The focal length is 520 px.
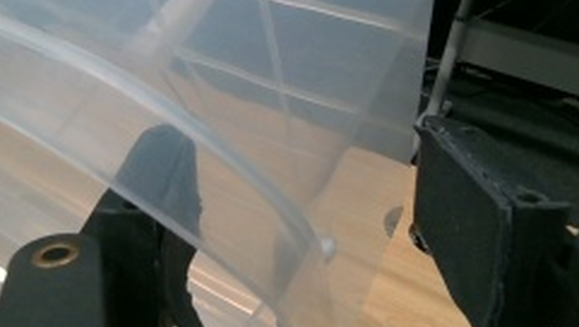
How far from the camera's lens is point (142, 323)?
80mm

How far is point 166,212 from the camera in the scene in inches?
2.75

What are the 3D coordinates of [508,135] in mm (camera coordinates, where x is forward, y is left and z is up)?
(1792, -735, 96)

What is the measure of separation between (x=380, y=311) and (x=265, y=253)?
327mm

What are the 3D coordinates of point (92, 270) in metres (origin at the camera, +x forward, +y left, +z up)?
(0.066, 0.025, -0.013)

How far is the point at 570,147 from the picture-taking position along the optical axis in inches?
69.60

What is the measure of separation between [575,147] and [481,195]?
1.93 meters

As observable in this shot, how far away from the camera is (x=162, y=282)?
0.08 m

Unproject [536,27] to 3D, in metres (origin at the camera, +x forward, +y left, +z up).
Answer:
(1.771, -0.837, 0.462)

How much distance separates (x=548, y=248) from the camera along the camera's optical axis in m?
0.07

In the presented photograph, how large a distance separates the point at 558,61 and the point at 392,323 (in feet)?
4.64

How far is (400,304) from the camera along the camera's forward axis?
0.39 m

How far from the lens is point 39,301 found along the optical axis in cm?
6.0

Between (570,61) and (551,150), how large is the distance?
1.130 ft

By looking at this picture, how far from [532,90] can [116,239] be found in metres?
2.15

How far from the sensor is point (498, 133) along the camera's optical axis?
5.887 ft

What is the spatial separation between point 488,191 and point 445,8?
2064mm

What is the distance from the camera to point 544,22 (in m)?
1.76
